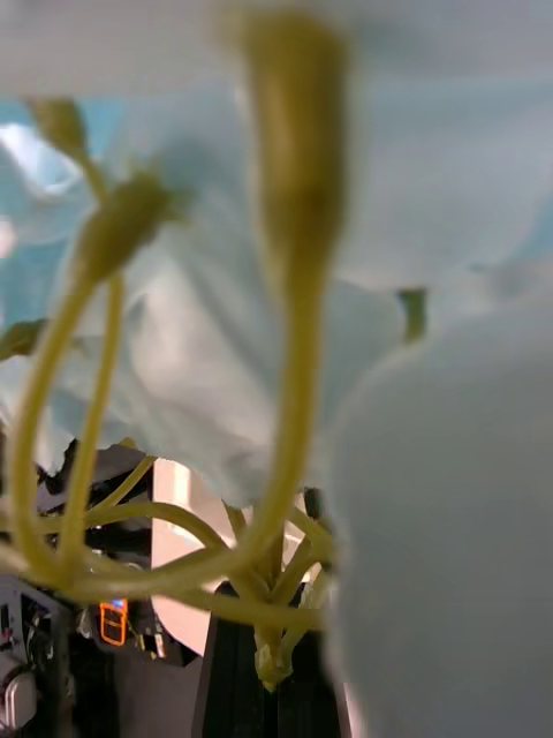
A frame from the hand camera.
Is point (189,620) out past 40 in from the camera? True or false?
False

